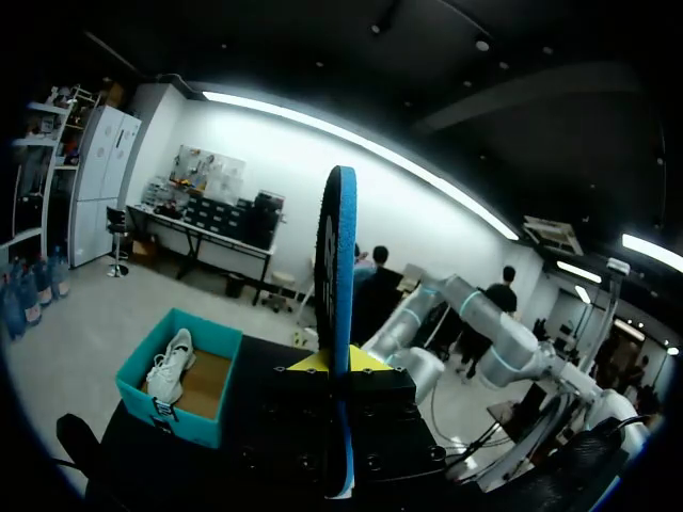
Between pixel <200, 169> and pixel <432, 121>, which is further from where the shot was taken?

pixel <200, 169>

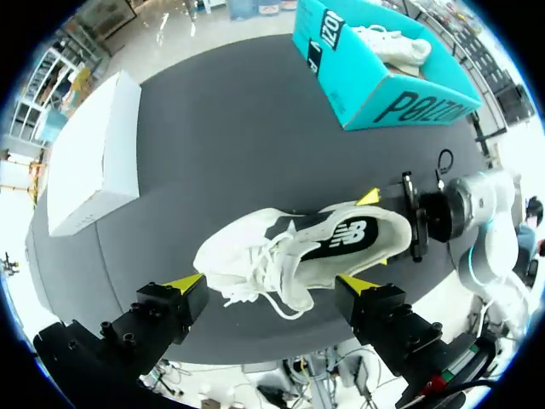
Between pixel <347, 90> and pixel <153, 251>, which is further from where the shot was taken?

pixel <153, 251>

